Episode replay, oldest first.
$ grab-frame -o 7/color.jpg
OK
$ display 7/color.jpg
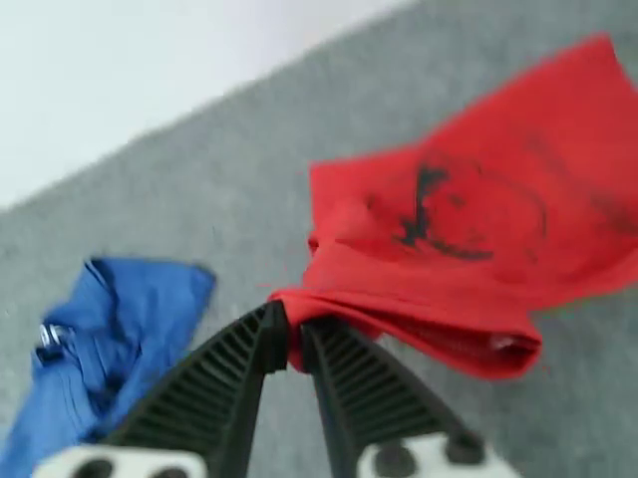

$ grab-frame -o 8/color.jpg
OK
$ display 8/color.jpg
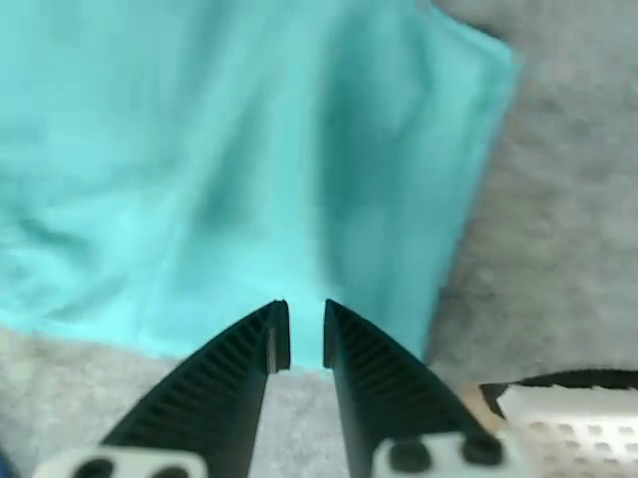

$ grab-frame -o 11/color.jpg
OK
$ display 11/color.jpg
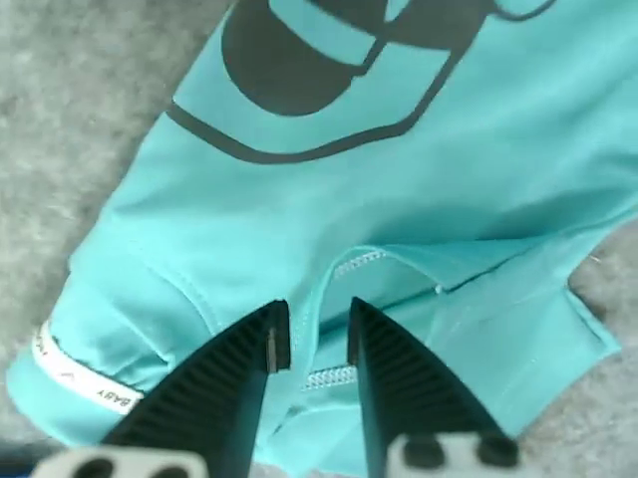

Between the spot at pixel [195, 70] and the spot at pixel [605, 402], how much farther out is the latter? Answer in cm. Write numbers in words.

eight centimetres

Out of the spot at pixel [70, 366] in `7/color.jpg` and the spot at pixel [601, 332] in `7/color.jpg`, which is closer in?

the spot at pixel [601, 332] in `7/color.jpg`

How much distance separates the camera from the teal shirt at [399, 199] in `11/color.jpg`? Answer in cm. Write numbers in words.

fifteen centimetres

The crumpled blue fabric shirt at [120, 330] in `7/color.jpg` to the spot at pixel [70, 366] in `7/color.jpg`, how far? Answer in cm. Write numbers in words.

five centimetres

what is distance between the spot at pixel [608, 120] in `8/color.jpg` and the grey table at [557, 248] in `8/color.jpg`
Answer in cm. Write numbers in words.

four centimetres

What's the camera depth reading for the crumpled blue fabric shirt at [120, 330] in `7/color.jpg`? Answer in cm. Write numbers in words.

thirty-eight centimetres

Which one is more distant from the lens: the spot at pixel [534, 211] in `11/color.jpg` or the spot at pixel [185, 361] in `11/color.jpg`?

the spot at pixel [534, 211] in `11/color.jpg`

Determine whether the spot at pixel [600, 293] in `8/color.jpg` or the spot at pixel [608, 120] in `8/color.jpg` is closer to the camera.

the spot at pixel [608, 120] in `8/color.jpg`

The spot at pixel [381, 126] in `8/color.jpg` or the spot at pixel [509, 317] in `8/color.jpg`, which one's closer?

the spot at pixel [381, 126] in `8/color.jpg`

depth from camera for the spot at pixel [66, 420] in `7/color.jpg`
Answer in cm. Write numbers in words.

thirty-three centimetres

